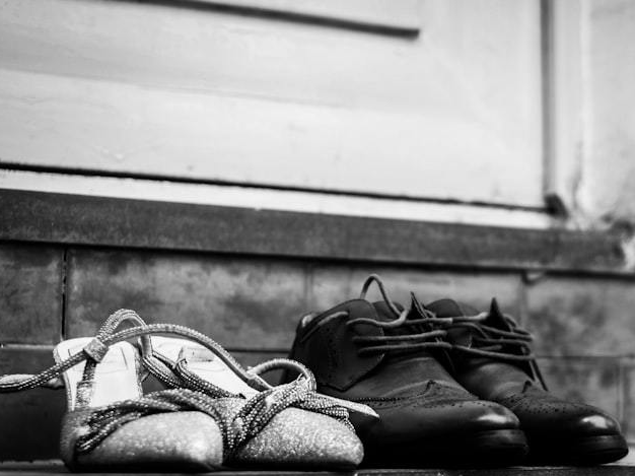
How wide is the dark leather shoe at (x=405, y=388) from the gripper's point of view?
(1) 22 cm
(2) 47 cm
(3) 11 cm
3
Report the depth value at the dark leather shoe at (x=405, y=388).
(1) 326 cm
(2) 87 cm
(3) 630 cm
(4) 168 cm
2
